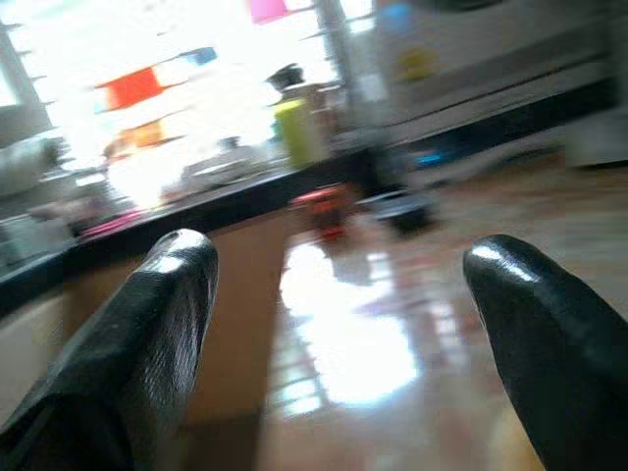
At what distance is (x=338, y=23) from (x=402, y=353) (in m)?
0.85

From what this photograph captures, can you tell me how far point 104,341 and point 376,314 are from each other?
0.30m

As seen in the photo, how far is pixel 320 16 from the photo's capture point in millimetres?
1009

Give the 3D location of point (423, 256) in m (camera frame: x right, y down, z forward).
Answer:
(0.113, 0.025, 0.431)

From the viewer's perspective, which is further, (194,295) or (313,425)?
(313,425)

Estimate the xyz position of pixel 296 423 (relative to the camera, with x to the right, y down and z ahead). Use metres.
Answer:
(-0.013, 0.118, 0.247)

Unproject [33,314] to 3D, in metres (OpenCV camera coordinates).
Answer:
(-0.590, 0.169, 0.830)

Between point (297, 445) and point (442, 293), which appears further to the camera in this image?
point (442, 293)

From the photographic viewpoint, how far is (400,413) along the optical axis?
0.746 ft

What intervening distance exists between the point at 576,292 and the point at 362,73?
2.863 ft

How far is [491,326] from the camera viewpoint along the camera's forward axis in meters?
0.10

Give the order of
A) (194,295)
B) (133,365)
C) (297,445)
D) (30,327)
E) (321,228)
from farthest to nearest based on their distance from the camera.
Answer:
(30,327) → (321,228) → (297,445) → (194,295) → (133,365)

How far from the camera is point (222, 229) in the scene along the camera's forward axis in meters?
0.87

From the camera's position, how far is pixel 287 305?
16.73 inches

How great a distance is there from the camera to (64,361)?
59 millimetres

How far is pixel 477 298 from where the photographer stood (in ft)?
0.34

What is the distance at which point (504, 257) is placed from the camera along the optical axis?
0.288 feet

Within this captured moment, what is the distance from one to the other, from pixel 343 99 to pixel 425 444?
88.9 centimetres

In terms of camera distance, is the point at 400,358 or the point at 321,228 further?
the point at 321,228

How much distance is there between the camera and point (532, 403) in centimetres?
7.8

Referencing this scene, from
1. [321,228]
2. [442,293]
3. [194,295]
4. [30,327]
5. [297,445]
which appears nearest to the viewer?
[194,295]

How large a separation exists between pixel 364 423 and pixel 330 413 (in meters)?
0.03

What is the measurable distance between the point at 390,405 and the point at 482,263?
0.555ft
